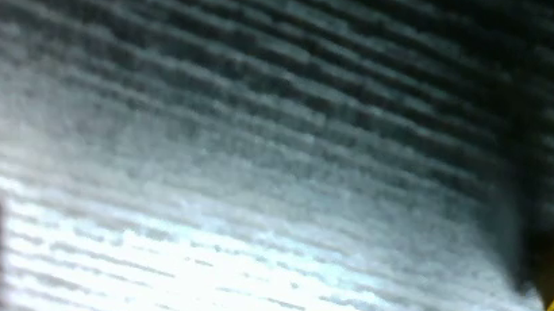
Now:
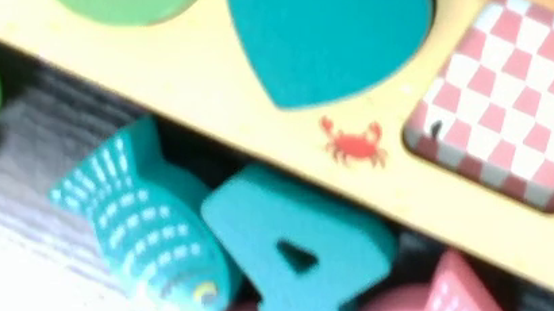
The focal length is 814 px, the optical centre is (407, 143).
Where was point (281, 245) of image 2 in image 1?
out of view
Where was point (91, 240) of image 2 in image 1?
out of view
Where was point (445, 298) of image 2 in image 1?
out of view
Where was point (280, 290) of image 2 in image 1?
out of view
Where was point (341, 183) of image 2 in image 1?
out of view
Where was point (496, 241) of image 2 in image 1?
out of view
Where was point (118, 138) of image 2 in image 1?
out of view
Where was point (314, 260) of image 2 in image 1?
out of view
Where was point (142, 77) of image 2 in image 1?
out of view
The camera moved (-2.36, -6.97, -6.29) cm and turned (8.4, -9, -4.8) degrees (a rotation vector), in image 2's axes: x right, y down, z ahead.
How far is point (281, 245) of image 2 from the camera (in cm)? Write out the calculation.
Match in image 1: out of view, so can't triangulate
Depth by eye ≈ 15.7 cm
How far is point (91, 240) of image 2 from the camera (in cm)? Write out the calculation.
Match in image 1: out of view, so can't triangulate
Depth by eye ≈ 17.6 cm
